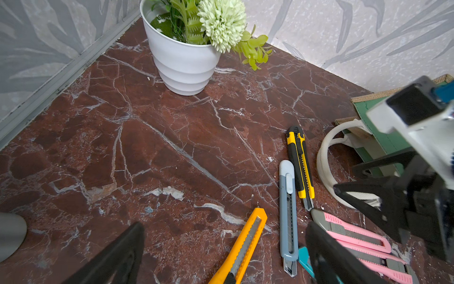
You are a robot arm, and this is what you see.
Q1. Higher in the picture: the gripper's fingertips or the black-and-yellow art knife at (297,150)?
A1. the black-and-yellow art knife at (297,150)

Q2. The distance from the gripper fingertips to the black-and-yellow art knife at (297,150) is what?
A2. 262 millimeters

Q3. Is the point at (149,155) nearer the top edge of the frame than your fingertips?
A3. yes

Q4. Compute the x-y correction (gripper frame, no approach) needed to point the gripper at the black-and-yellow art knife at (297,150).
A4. right 140 millimeters and down 68 millimeters

